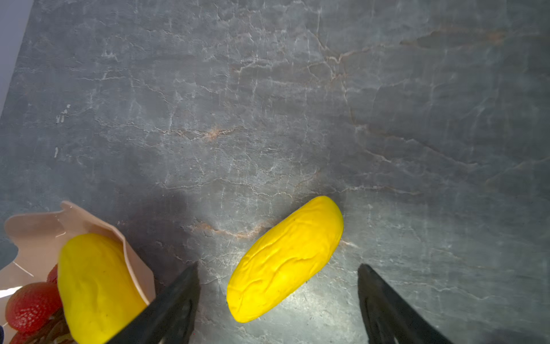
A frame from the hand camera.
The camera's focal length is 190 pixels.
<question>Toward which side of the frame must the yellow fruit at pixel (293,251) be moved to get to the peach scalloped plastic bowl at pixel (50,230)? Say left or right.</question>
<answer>left</answer>
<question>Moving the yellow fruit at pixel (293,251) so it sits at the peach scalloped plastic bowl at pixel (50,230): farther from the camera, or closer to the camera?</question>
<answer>farther</answer>
